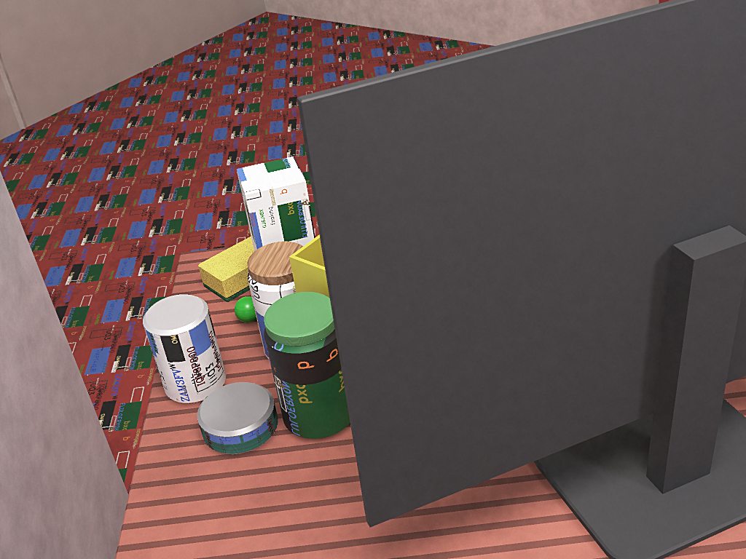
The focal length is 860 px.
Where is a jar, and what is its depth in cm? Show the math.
Position in the image: (306, 365)
Endpoints: (292, 293), (317, 438)
Size in the image = √((317 - 292)² + (438 - 293)²) = 147 px
True size ≈ 16.0 cm
Depth = focal length · true size / size in the image = 860 · 16.0 / 147 = 93.6 cm
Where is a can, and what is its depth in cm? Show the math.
Position in the image: (184, 348)
Endpoints: (155, 358), (216, 339)
Size in the image = √((216 - 155)² + (358 - 339)²) = 64 px
True size ≈ 7.1 cm
Depth = focal length · true size / size in the image = 860 · 7.1 / 64 = 95.4 cm
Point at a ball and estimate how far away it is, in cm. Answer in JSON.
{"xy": [245, 310], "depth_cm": 110.3}
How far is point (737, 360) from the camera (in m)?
0.80
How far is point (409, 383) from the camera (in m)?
0.65
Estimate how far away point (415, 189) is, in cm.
56.5
